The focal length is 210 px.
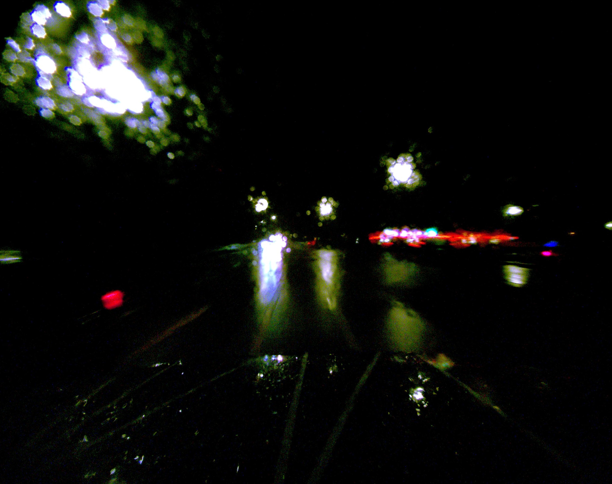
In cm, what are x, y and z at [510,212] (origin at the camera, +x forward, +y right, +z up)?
(1562, 1479, 232)

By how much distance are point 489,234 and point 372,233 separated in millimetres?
24920

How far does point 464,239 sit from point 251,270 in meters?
52.1

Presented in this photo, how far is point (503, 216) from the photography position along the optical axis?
53.8ft

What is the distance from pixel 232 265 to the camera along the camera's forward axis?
15490 millimetres

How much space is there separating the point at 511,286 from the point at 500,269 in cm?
579

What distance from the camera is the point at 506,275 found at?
10126 millimetres

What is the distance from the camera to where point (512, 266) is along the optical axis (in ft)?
42.8

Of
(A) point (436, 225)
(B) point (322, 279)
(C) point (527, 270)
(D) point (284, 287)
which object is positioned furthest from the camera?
(A) point (436, 225)

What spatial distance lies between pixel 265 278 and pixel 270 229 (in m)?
65.0

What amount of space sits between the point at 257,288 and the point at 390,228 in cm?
2652

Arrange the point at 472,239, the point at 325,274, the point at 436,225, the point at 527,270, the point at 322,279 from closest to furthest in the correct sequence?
the point at 322,279 < the point at 325,274 < the point at 527,270 < the point at 436,225 < the point at 472,239

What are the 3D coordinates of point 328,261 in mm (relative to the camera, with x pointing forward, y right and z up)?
(17285, 1670, -1412)

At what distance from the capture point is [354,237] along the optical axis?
134 feet

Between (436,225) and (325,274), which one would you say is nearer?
(325,274)

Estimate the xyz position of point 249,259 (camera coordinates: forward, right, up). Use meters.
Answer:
(19.58, -5.28, -1.41)

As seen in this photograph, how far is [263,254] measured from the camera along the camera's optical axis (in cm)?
2635

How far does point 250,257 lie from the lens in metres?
22.8

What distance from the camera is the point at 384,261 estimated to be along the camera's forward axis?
55.5 feet

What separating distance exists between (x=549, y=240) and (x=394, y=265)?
5958cm

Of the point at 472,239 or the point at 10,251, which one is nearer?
the point at 10,251

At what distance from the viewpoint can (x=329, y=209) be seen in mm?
47749

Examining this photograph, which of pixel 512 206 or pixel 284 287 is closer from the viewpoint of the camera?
pixel 284 287
